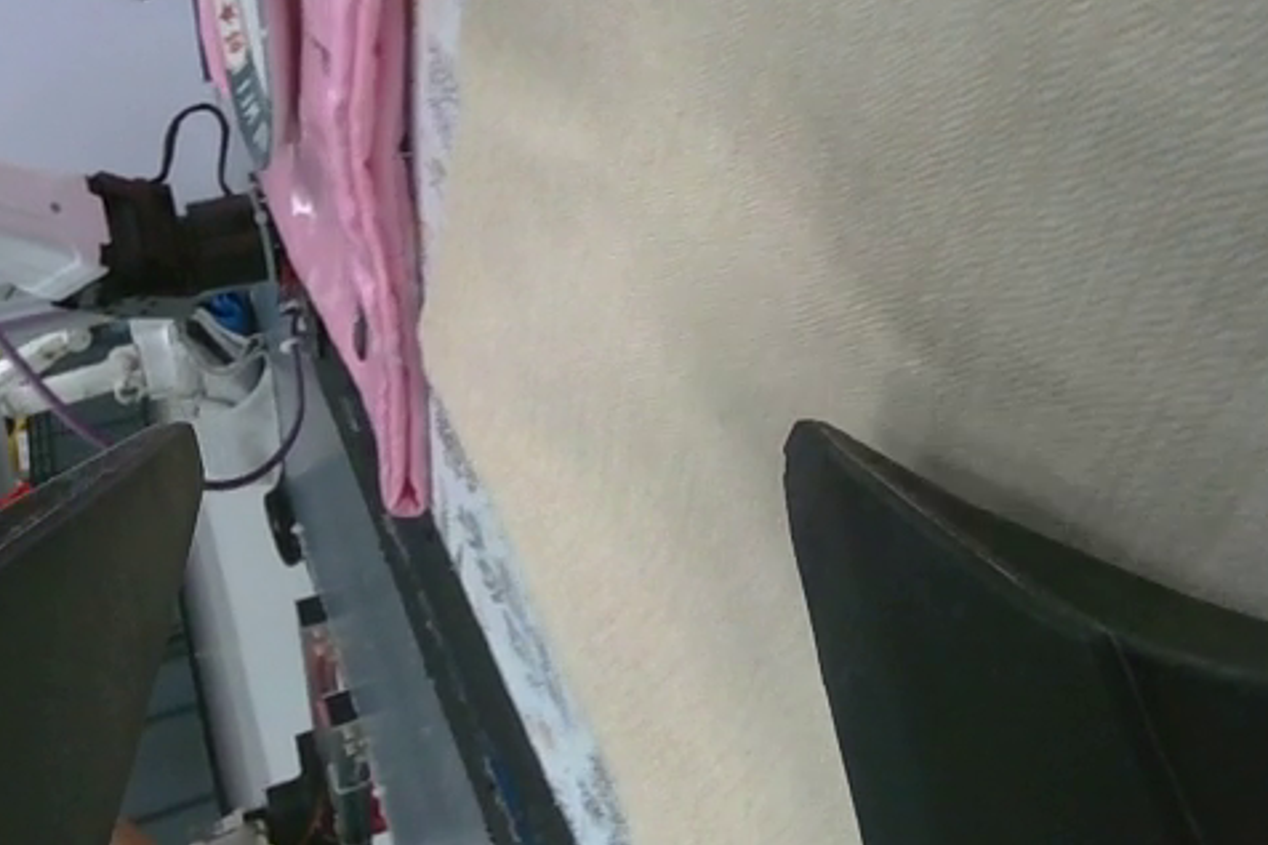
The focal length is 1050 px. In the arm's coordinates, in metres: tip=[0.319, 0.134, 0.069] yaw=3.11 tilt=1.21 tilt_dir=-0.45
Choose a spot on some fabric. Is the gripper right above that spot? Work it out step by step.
Fabric: pixel (909, 107)
Spot straight below the gripper: (830, 367)
Offset right in the image ≈ 0.009 m
Offset up in the image ≈ 0.045 m
Image right, in the arm's axes = (cos(yaw), sin(yaw)) = (cos(3.11), sin(3.11)) = (-1.000, 0.032)
Image up, in the arm's axes = (-sin(yaw), cos(yaw)) = (-0.032, -1.000)
Move = offset right × image right + offset up × image up = 0.009 × (-1.000, 0.032) + 0.045 × (-0.032, -1.000) = (-0.010, -0.045) m
Goal = tip + move = (0.319, 0.134) + (-0.010, -0.045) = (0.309, 0.089) m
Distance to move = √((-0.010)² + (-0.045)²) = 0.046 m
Lined up (within 0.02 m)? 0.046 ≥ 0.02, so no
